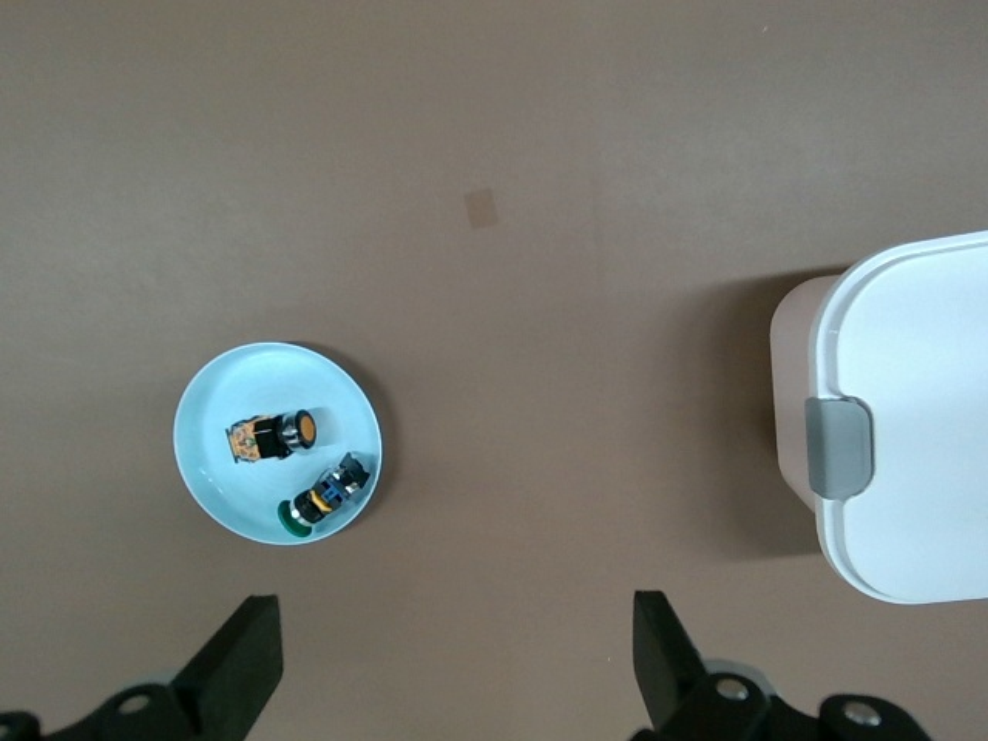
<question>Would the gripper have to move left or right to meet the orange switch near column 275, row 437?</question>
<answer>Left, that's it.</answer>
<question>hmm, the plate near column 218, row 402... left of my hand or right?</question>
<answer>Should be left.</answer>
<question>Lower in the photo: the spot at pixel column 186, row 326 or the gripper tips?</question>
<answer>The gripper tips are lower in the photo.</answer>
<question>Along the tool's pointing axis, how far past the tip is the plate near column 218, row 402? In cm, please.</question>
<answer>37.2 centimetres forward.</answer>
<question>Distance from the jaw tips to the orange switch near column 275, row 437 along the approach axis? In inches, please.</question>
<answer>13.5 inches from the fingertips.</answer>
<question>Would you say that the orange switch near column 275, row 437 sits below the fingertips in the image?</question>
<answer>No.</answer>
